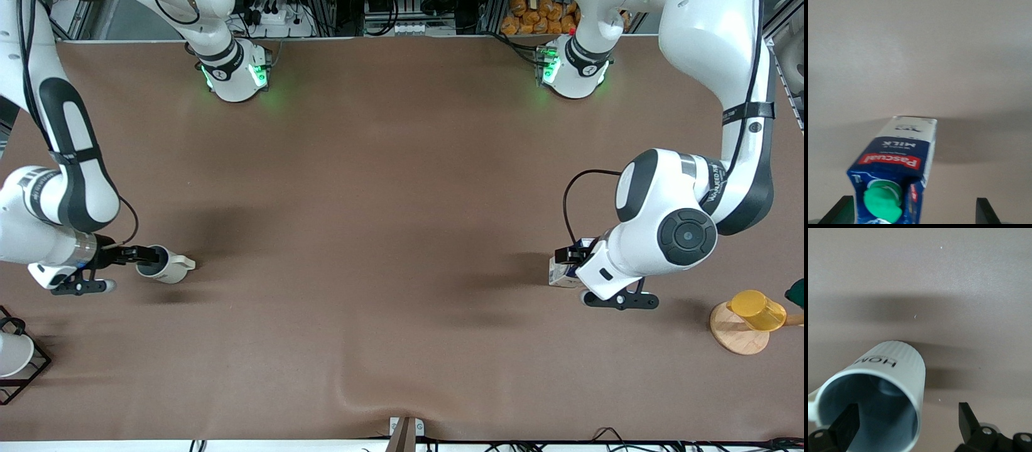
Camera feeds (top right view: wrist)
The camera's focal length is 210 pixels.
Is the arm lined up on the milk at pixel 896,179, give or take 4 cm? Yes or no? Yes.
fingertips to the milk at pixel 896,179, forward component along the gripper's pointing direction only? 16 mm.
